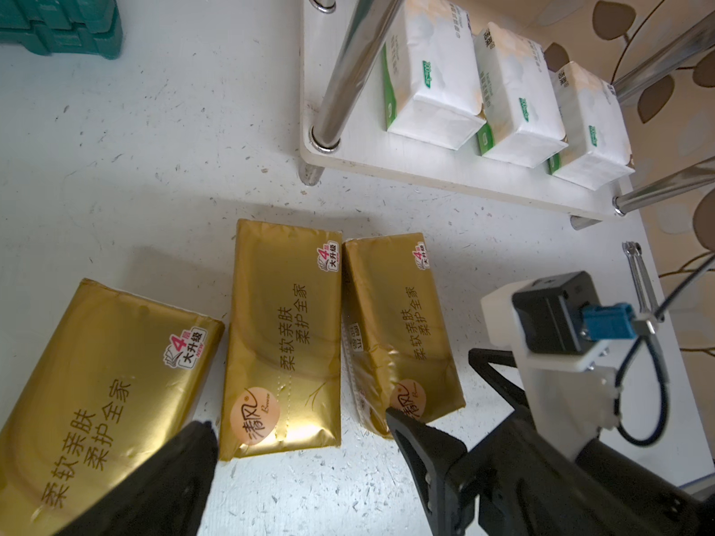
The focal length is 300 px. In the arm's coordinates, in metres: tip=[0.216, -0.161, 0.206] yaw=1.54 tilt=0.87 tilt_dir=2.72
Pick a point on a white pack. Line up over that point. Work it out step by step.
White pack: pixel (432, 92)
Going straight down, the gripper lands at: (283, 404)
Error right in the picture ≈ 0.103 m
Error up in the picture ≈ 0.238 m
Picture right, in the arm's axes = (cos(yaw), sin(yaw)) = (cos(1.54), sin(1.54)) = (0.031, 1.000)
Picture up, in the arm's axes = (-sin(yaw), cos(yaw)) = (-1.000, 0.031)
Move = error right * picture right + error up * picture up = 0.103 * (0.031, 1.000) + 0.238 * (-1.000, 0.031) = (-0.235, 0.110) m
Target = tip + move = (0.216, -0.161) + (-0.235, 0.110) = (-0.019, -0.051) m
Distance to move = sqrt((-0.235)^2 + 0.110^2) = 0.259 m
Lined up before the move (within 0.02 m)? 0.259 >= 0.02, so no
